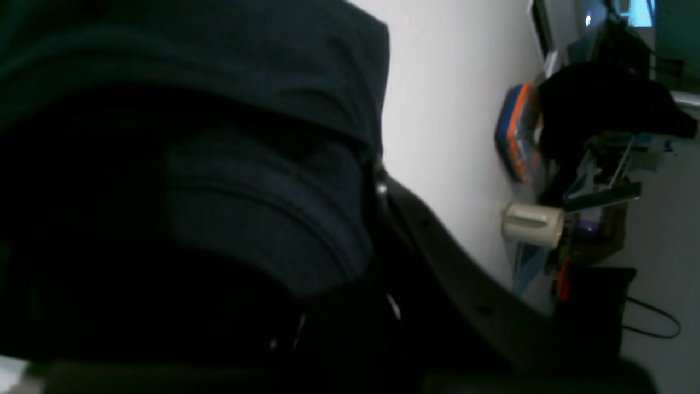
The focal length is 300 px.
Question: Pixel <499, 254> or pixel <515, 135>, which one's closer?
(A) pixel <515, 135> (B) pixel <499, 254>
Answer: (A) pixel <515, 135>

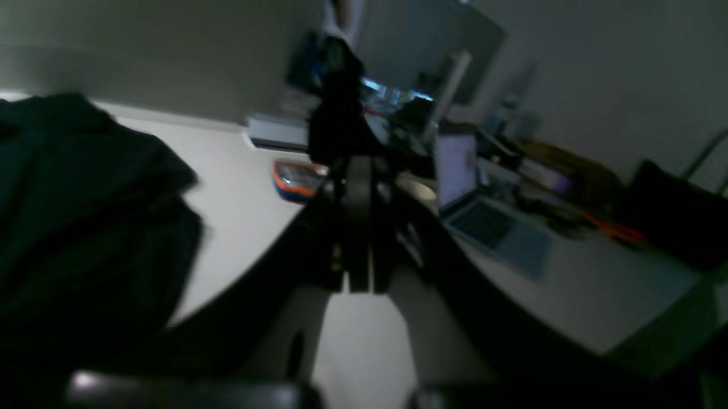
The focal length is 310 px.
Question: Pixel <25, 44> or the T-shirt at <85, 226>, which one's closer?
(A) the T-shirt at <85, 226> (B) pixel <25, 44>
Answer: (A) the T-shirt at <85, 226>

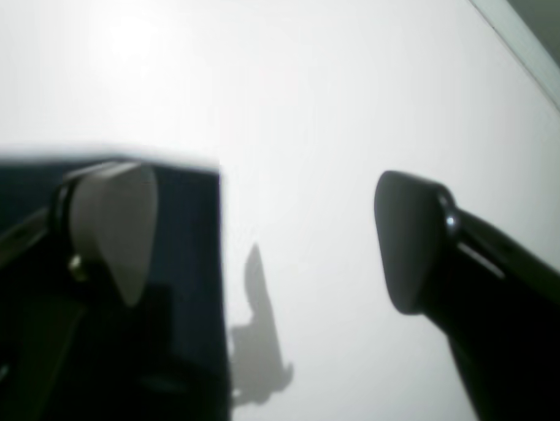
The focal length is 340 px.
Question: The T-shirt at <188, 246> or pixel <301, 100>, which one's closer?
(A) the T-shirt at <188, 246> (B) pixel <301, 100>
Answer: (A) the T-shirt at <188, 246>

